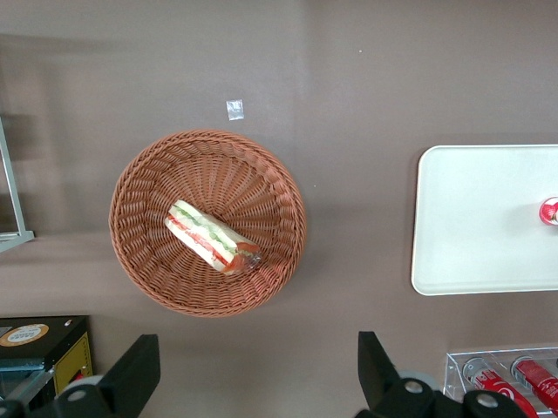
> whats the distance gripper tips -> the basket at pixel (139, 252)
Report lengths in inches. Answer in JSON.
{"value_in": 17.2}
